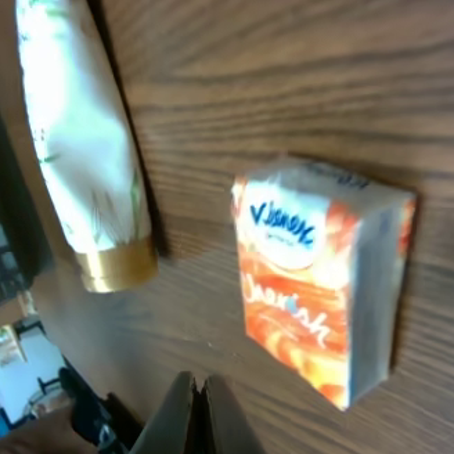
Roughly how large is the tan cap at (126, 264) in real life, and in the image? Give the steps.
Physical size ≈ 4.4 cm
Endpoints: (82, 275), (155, 258)
Size in pixels = √((155 - 82)² + (275 - 258)²) = 75 px
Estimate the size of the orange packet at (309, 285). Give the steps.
Physical size ≈ 7.2 cm
Endpoints: (296, 369), (328, 165)
Size in pixels = √((328 - 296)² + (369 - 165)²) = 206 px
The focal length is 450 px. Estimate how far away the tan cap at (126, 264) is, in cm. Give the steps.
Distance = focal length × physical size / size in pixels = 450 × 4.4 / 75 = 26.4 cm
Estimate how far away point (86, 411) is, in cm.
56.9
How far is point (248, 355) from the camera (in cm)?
24.2
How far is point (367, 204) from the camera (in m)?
0.124
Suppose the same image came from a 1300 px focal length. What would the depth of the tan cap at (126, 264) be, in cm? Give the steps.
Distance = focal length × physical size / size in pixels = 1300 × 4.4 / 75 = 76.3 cm
